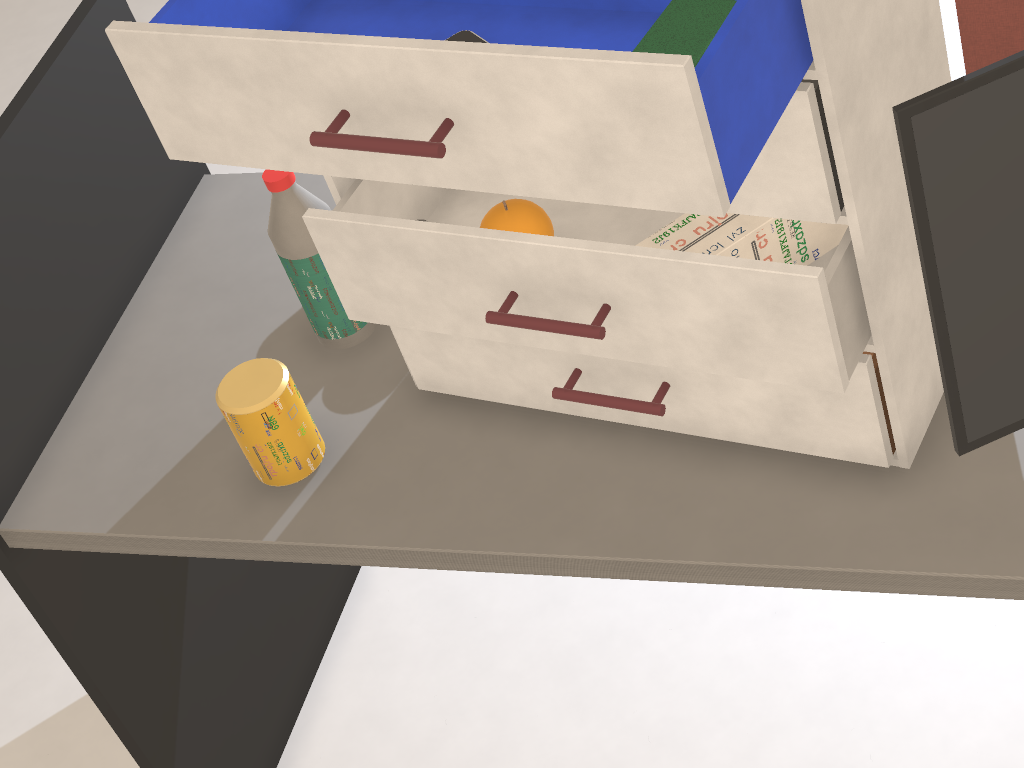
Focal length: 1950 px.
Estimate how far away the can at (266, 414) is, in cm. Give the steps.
True span ≈ 12.6 cm
Edge pixels: (241, 364), (299, 480)
Apparent span = sqrt((299 - 241)^2 + (480 - 364)^2) = 130 px
Depth = focal length * true span / apparent span = 1950 * 12.6 / 130 = 189.0 cm
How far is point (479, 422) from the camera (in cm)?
188.2
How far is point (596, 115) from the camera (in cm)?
130.2
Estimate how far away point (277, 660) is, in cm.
249.2
